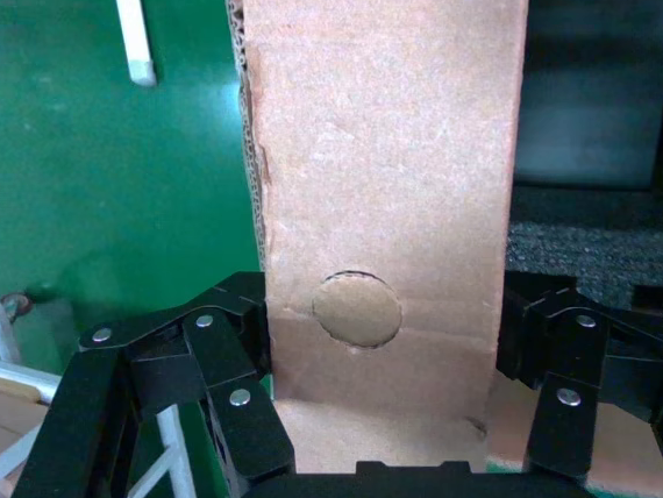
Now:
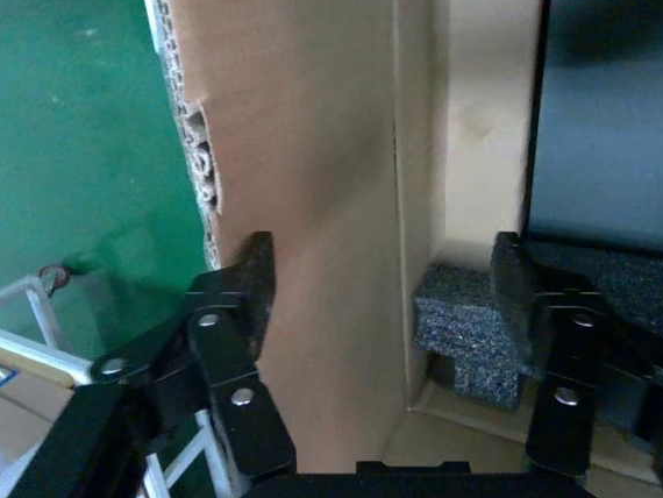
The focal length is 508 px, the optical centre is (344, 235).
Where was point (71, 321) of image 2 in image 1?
[33, 347]
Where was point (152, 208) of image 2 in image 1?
[120, 230]
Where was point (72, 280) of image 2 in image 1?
[35, 308]
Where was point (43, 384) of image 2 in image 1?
[8, 400]
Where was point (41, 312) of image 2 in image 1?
[2, 338]
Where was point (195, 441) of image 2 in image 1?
[160, 461]
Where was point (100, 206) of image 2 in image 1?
[67, 231]
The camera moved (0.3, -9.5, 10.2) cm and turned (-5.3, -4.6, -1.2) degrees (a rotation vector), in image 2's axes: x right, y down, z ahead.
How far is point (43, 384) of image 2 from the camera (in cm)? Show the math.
Same point in image 1: (8, 400)
Lens distortion: small
With the camera's turn undone = (8, 400) rotated by (5.3, 4.6, 1.2) degrees = (68, 337)
Parallax in y = 337 − 384 = -47 px
Pixels from centre = 337 − 235 = 102 px
Depth = (focal length × move down − pixels from centre × move ahead) / parallax = (508 × (-9.5) − 102 × 10.2) / (-47) = (-4826 − 1040.4) / (-47) = -5866.4 / (-47) = 124.8 cm
